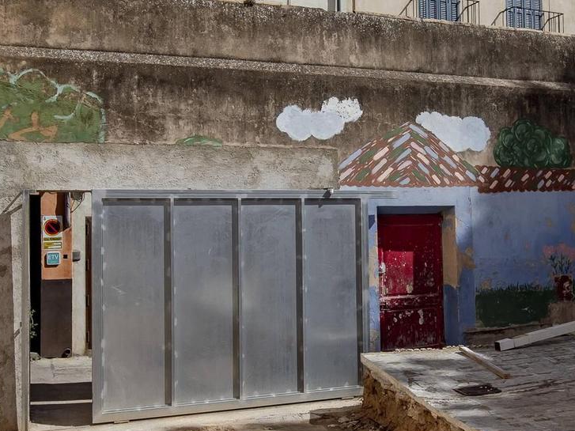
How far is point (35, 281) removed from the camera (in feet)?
47.9

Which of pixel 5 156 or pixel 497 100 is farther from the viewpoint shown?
pixel 497 100

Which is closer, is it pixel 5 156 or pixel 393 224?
pixel 5 156

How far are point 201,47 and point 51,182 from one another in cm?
233

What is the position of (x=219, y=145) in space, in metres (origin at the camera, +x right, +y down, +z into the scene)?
(-0.76, -0.82, 9.09)

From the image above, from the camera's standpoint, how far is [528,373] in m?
7.89

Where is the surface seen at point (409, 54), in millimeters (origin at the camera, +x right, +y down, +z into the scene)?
(1610, -2117, 10104)

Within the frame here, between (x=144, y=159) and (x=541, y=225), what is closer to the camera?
(x=144, y=159)

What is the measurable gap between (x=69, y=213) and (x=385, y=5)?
27.2 ft

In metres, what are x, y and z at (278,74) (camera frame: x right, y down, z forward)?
(-0.09, -1.71, 9.44)

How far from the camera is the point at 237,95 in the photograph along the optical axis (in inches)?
364

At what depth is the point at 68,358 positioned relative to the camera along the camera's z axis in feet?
45.3

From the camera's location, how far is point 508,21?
18703 millimetres

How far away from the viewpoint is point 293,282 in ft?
30.0

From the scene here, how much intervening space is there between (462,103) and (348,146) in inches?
70.0

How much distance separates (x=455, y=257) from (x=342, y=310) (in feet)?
5.79

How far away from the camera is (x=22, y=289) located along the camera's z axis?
817cm

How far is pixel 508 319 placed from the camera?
33.8 feet

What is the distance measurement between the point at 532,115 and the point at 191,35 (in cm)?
478

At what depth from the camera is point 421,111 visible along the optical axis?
1005 centimetres

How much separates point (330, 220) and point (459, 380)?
2.56 metres
